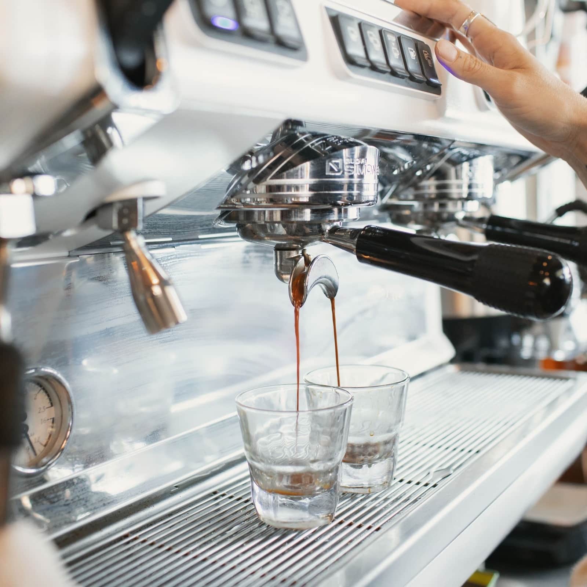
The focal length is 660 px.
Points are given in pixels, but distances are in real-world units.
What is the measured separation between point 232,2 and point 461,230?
0.86 meters

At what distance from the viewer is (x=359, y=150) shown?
0.45m

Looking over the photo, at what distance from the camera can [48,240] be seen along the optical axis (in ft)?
1.22

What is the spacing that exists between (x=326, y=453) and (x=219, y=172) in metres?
0.20

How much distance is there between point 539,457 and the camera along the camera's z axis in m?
0.64

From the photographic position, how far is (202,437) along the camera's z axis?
0.58 meters

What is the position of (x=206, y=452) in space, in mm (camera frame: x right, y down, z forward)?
(-76, 139, 575)

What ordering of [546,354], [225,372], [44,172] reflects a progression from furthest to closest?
[546,354] → [225,372] → [44,172]

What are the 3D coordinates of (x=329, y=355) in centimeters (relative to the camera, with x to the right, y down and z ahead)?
(4, 7, 74)

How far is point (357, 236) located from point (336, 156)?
6 cm

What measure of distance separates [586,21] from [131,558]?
143 centimetres

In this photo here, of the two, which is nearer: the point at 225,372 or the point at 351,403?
the point at 351,403

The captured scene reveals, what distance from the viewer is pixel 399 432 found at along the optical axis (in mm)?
540

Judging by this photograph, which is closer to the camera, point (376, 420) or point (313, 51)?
point (313, 51)

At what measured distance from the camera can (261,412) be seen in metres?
0.44

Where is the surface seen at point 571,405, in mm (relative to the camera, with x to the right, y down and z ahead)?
(324, 130, 768)

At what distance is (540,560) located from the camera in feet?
2.54

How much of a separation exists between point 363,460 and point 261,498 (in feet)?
0.32

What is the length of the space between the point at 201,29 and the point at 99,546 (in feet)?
1.10

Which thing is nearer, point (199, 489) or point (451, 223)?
point (199, 489)

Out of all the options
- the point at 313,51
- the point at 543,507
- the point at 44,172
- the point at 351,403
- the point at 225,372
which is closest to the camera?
the point at 44,172

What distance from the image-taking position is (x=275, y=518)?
0.46m

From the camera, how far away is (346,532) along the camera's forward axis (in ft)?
1.48
